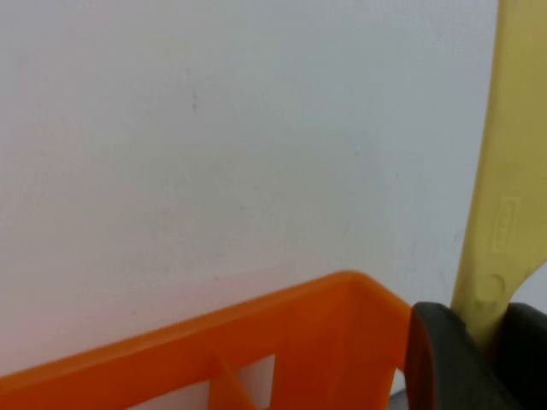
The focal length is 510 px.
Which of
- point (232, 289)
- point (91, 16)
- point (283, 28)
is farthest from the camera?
point (232, 289)

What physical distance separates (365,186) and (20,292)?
0.156 meters

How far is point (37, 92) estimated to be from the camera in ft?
0.521

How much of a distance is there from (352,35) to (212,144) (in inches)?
2.89

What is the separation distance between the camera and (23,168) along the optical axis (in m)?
0.165

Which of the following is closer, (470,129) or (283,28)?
(283,28)

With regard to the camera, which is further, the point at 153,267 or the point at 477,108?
the point at 477,108

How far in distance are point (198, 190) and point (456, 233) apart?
0.177 m

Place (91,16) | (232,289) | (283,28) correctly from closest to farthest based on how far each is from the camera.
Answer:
(91,16) < (283,28) < (232,289)

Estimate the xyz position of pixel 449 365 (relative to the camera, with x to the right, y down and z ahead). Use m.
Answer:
(0.029, 0.025, 0.085)

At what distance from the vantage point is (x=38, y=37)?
0.153 metres

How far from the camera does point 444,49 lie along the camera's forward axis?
24.2cm

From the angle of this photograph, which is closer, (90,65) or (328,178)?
(90,65)

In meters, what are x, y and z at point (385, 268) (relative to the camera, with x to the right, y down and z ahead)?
(0.063, 0.031, 0.285)

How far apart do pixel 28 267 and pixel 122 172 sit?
4.6cm

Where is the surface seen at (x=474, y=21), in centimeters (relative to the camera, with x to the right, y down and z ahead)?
(9.6, -9.0, 24.5)

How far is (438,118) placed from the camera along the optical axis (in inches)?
10.20

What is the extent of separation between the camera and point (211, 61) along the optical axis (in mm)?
184

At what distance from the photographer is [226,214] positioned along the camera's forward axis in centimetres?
21.4

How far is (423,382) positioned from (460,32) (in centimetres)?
19.5

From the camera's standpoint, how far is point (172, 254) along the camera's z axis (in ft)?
0.683

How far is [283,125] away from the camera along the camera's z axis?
0.211m
